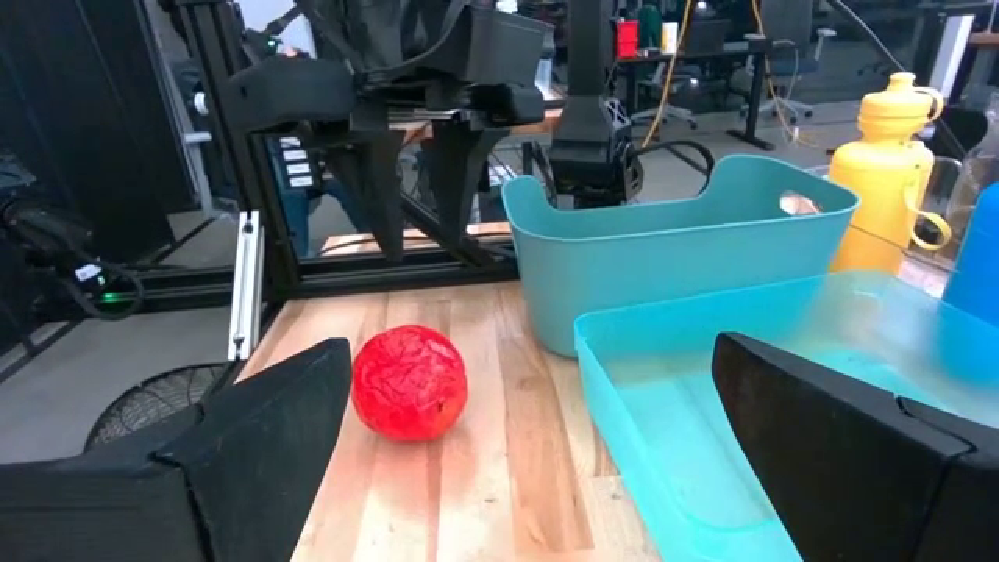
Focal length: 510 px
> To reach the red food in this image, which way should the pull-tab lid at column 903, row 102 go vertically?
Down.
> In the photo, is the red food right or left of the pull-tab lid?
Left.
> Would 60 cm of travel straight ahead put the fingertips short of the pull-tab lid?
No.
